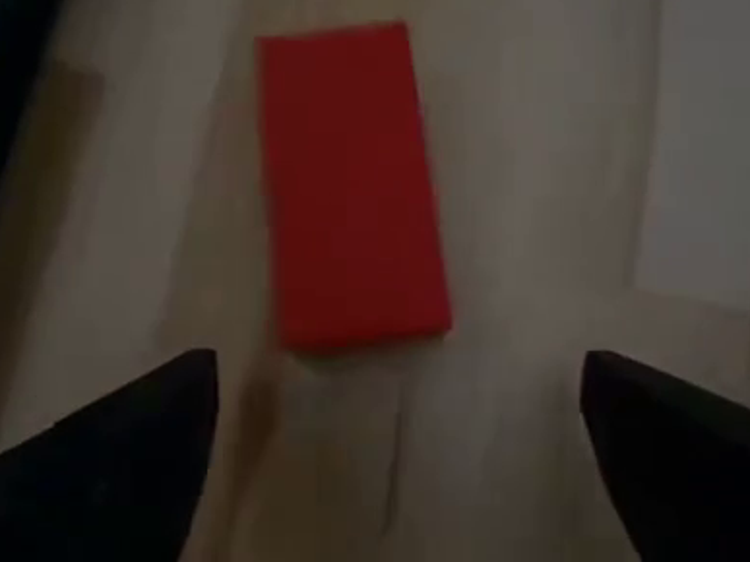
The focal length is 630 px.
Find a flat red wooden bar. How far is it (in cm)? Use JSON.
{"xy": [351, 183], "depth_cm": 11.8}
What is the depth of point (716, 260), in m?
0.125
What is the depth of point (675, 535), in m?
0.082
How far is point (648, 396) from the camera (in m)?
0.087
